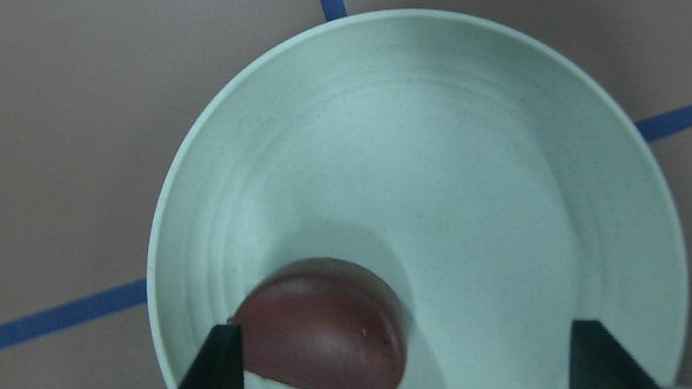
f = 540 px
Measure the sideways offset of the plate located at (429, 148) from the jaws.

Right 1.7 cm.

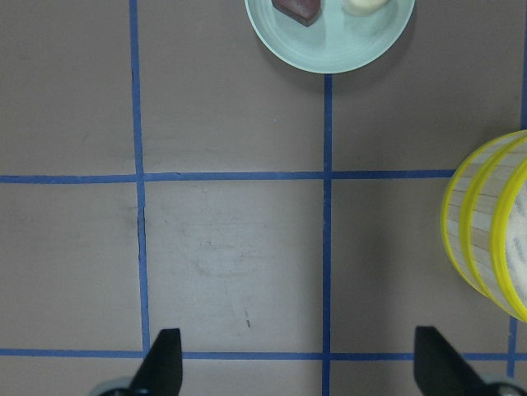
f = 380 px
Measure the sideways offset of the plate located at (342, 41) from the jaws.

Right 8.1 cm.

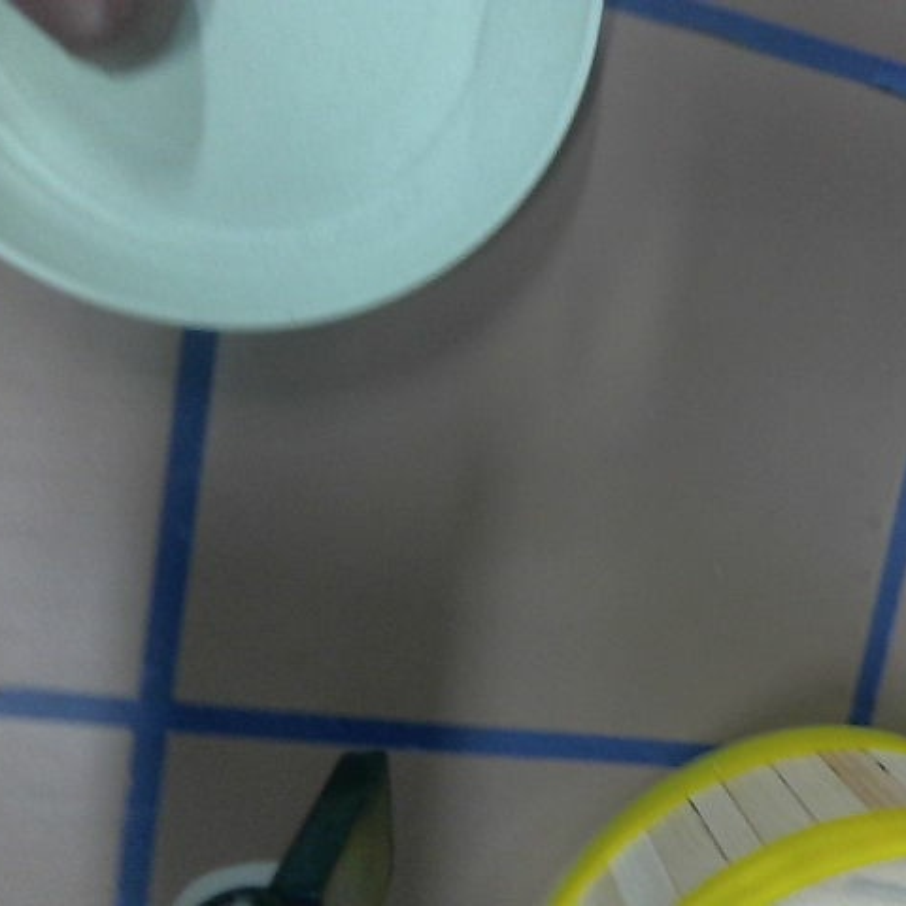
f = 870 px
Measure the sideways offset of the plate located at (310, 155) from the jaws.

Left 9.0 cm.

